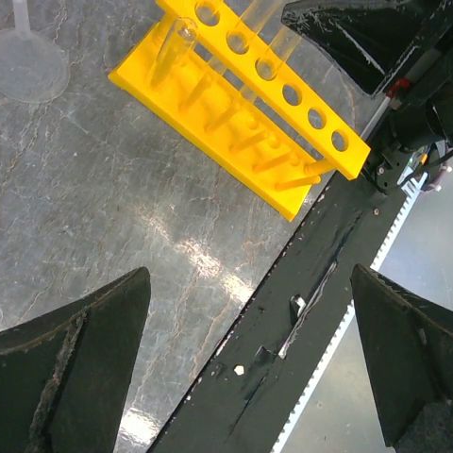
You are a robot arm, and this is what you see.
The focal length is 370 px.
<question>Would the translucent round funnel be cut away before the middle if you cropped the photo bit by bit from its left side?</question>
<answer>yes</answer>
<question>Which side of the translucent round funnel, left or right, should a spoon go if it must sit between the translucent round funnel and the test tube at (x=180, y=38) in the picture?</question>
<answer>right</answer>
